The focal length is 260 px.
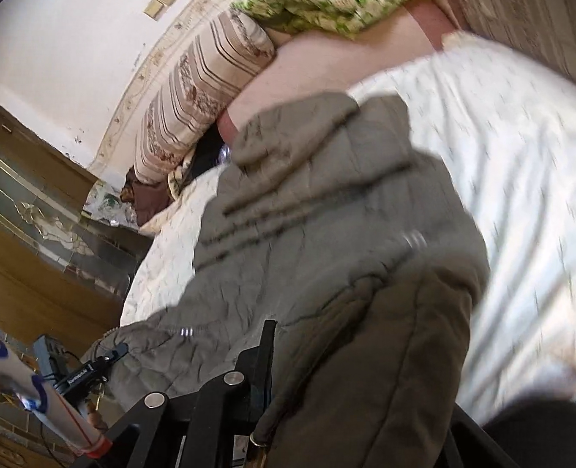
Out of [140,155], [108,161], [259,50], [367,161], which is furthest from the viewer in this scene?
[108,161]

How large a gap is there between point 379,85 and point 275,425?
2.099 ft

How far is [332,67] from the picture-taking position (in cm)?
57.7

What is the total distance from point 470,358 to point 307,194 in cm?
26.8

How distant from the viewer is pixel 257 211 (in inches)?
15.71

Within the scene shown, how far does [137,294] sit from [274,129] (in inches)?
30.96

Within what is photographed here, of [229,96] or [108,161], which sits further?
[108,161]

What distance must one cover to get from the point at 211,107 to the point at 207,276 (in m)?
0.574

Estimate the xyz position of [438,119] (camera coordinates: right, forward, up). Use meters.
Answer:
(0.228, 0.325, 0.184)

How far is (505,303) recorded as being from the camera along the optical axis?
0.147 meters

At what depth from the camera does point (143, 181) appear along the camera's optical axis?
98.0 cm

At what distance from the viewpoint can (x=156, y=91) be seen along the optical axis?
924 millimetres

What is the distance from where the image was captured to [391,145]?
0.952ft

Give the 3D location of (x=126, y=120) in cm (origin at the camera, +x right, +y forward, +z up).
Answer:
(-80.1, 103.2, 59.1)

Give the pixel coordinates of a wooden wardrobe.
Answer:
[13,239]

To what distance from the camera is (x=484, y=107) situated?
0.268 m

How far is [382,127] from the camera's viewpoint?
1.034 ft

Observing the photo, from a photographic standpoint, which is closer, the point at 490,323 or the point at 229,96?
the point at 490,323
